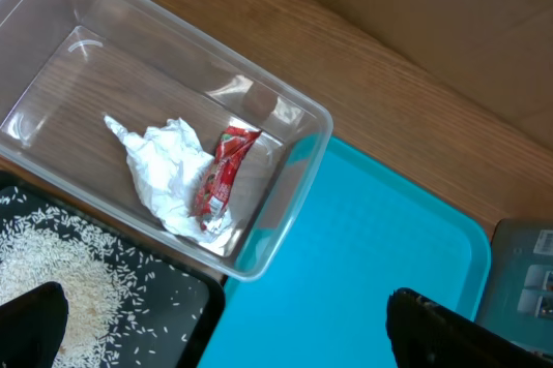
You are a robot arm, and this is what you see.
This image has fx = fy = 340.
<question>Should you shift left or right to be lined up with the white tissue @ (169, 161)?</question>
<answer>Left</answer>
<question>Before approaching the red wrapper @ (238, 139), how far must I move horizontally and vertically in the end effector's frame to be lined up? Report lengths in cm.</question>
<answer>Right 1.0 cm, down 5.4 cm</answer>
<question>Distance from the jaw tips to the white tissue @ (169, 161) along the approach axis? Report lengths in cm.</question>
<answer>Approximately 24.9 cm</answer>
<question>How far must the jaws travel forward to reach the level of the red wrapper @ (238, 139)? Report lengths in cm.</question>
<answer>Approximately 30.3 cm</answer>
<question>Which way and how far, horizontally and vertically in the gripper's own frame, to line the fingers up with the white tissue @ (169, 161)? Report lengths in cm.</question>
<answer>Left 6.2 cm, down 6.0 cm</answer>
